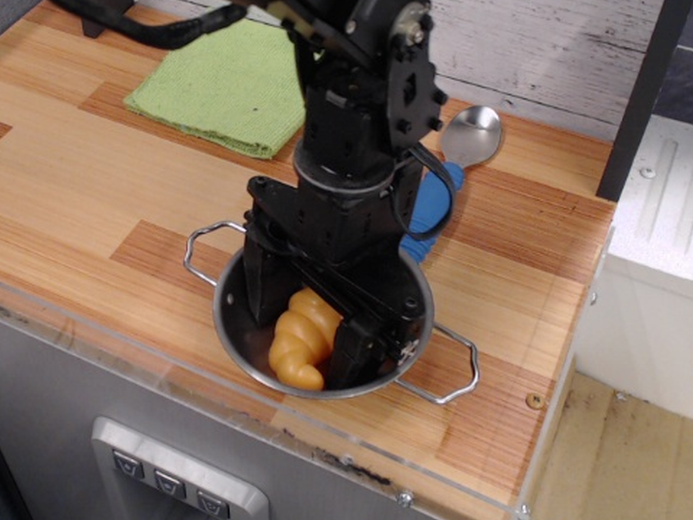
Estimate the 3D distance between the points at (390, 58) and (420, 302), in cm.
10.6
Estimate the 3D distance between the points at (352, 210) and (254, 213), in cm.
7.7
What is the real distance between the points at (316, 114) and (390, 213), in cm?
6.1
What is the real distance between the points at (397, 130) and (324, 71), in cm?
3.5
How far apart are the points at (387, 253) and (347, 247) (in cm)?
2.3
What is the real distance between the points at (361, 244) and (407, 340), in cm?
4.2
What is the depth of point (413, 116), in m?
0.32
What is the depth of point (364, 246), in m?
0.36
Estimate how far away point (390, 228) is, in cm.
36.8
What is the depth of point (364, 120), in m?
0.31
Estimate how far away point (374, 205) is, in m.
0.35
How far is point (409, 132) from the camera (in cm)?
32.4
